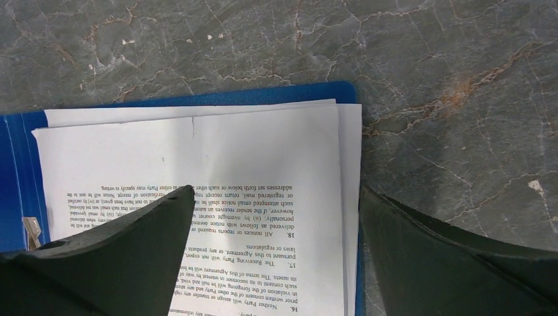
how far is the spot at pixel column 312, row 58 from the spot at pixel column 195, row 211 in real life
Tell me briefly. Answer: Looks like 11.7cm.
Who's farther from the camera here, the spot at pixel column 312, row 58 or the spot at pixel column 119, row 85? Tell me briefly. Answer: The spot at pixel column 119, row 85 is the farther one.
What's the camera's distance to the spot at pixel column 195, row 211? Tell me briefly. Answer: 18.2cm from the camera.
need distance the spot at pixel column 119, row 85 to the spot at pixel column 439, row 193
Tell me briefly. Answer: That's roughly 20.3cm.
